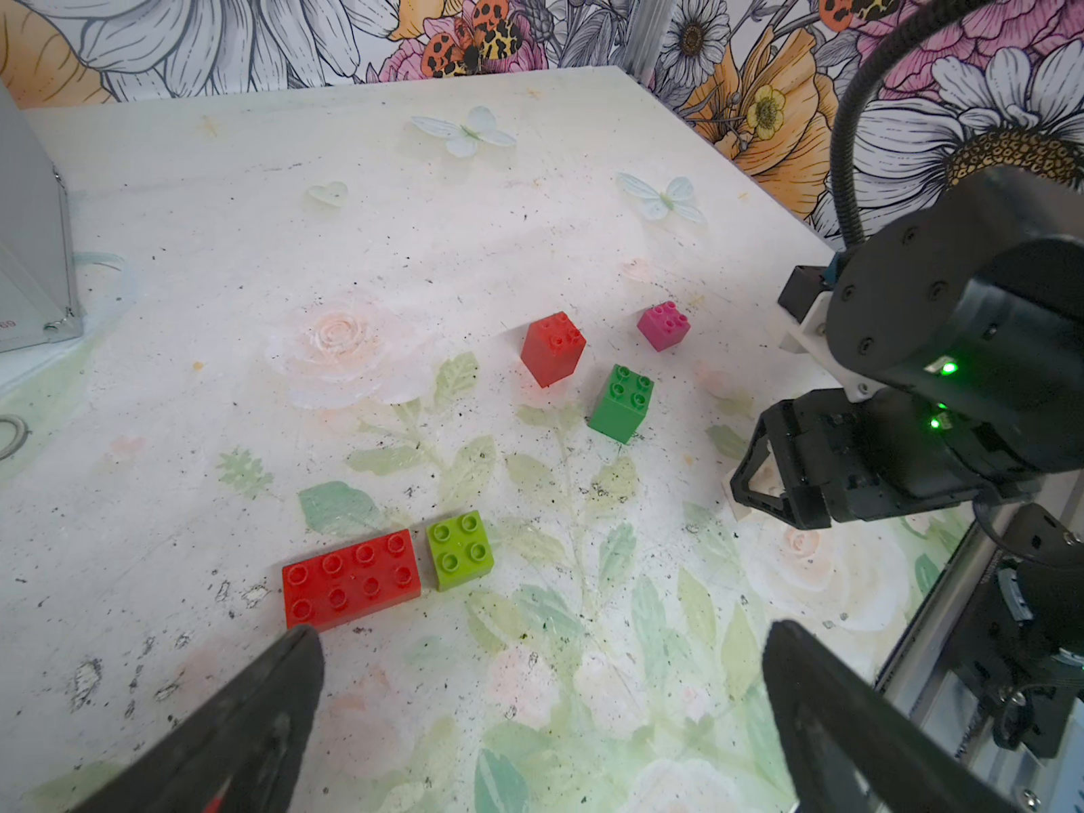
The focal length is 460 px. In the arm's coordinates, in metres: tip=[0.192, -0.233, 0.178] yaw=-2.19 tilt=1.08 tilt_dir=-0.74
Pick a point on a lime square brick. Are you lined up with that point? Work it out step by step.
Lime square brick: pixel (457, 537)
Going straight down, the gripper lands at: (478, 697)
Error right in the picture ≈ -0.019 m
Error up in the picture ≈ 0.070 m
Picture right, in the arm's axes = (cos(yaw), sin(yaw)) = (cos(-2.19), sin(-2.19)) = (-0.580, -0.814)
Picture up, in the arm's axes = (-sin(yaw), cos(yaw)) = (0.814, -0.580)
Move = error right × picture right + error up × picture up = -0.019 × (-0.580, -0.814) + 0.070 × (0.814, -0.580) = (0.068, -0.025) m
New position = tip + move = (0.192, -0.233) + (0.068, -0.025) = (0.260, -0.258) m
Length of the move = √(0.068² + (-0.025)²) = 0.072 m
Lined up (within 0.02 m)? 0.072 ≥ 0.02, so no
